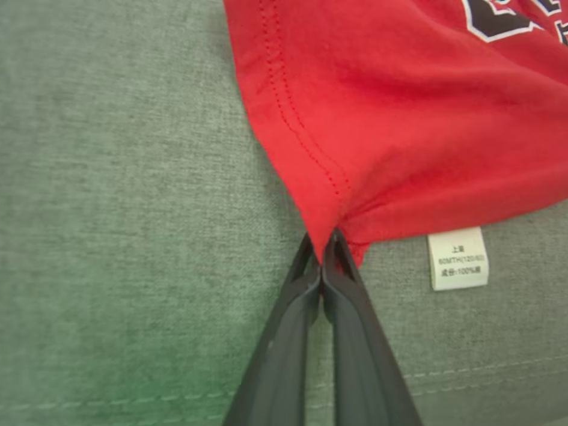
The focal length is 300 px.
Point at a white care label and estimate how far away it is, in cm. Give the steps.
Location: (458, 250)
Edge pixels: (454, 230), (462, 288)
Apparent span = √((462 - 454)² + (288 - 230)²) = 59 px
Actual span ≈ 2.2 cm
Distance from the camera = focal length · actual span / apparent span = 300 · 2.2 / 59 = 11.2 cm
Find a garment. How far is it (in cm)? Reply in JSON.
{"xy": [447, 112], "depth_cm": 12.6}
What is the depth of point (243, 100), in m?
0.108
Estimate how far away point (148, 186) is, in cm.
8.8
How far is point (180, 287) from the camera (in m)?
0.084
